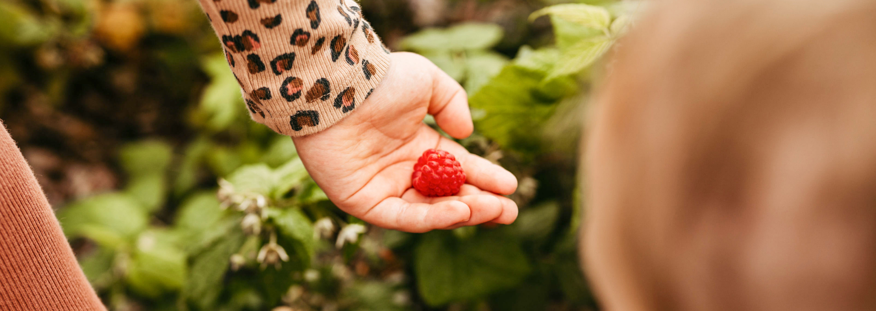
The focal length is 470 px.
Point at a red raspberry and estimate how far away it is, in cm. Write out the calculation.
Location: (437, 173)
Edges: (414, 170), (464, 178)
Apparent size = √((464 − 414)² + (178 − 170)²) = 51 px
True size ≈ 2.0 cm
Depth = focal length × true size / apparent size = 470 × 2.0 / 51 = 18.4 cm
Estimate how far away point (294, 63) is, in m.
0.172
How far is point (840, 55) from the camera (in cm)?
8.3
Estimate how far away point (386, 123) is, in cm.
19.8
